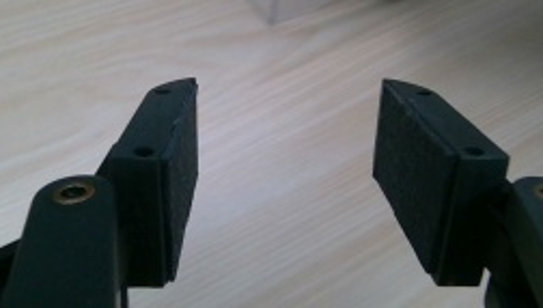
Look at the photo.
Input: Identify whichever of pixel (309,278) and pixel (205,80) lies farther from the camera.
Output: pixel (205,80)
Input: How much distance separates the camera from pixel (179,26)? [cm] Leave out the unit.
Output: 23.5
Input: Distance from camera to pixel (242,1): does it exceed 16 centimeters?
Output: Yes.
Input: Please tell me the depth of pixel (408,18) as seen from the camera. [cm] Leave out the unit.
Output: 25.8
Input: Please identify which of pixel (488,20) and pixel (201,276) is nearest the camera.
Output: pixel (201,276)
